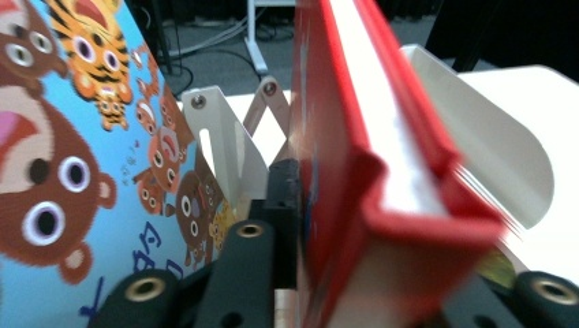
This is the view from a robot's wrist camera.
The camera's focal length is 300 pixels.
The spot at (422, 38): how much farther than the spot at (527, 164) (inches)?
84.2 inches.
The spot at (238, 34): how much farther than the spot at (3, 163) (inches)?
78.5 inches.
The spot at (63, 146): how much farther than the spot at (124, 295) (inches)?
1.4 inches.
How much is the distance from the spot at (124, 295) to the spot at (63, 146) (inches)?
2.4 inches.
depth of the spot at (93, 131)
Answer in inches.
4.0 inches.
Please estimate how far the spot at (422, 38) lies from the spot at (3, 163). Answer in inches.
105.4 inches.
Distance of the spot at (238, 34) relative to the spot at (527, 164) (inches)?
85.1 inches.
